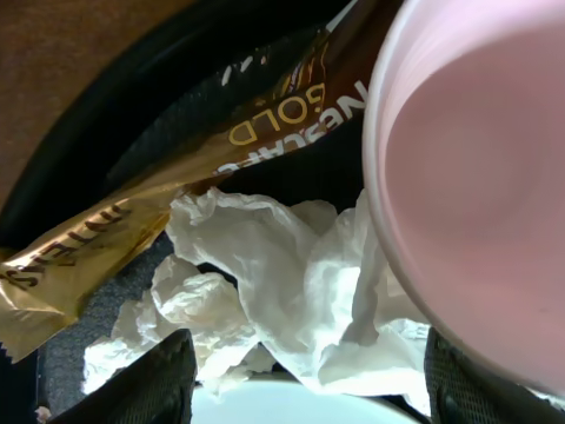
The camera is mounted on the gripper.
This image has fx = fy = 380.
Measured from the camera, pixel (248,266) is 4.6 in away.
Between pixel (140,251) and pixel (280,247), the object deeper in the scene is pixel (140,251).
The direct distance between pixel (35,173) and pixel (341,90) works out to 4.3 in.
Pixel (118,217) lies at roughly 4.5 in from the camera.
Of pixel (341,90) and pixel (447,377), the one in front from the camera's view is pixel (447,377).
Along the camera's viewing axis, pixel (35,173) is 5.4 in out.
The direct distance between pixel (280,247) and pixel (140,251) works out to 2.5 in.
